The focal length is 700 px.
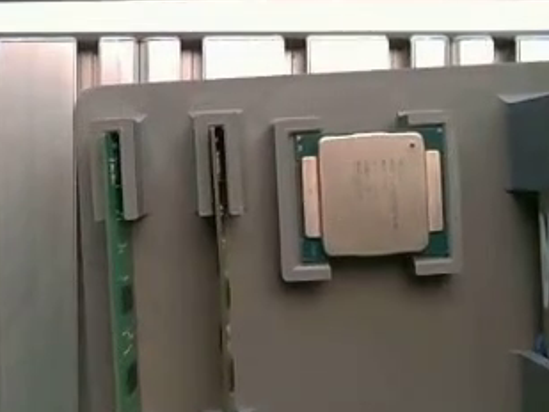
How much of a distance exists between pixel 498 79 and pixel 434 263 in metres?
0.074

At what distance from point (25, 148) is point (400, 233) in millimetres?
143

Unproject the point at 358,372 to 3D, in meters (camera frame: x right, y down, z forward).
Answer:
(0.030, 0.062, 0.268)

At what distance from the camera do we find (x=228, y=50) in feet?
0.874

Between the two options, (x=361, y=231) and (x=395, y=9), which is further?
(x=395, y=9)

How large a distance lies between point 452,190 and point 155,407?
134 mm

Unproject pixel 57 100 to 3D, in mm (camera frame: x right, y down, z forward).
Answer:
(-83, -41, 260)

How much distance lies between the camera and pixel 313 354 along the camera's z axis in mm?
266

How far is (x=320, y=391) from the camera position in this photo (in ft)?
0.875

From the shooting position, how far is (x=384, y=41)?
10.77 inches

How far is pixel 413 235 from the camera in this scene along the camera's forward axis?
25.4cm

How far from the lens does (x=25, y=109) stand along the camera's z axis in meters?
0.259

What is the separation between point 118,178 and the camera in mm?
238

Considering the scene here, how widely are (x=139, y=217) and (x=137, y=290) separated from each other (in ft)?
0.103

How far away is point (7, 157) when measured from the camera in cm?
25.9

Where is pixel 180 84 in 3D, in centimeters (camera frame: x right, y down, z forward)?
(-3.5, -4.6, 25.9)

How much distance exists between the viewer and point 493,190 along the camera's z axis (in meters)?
0.272
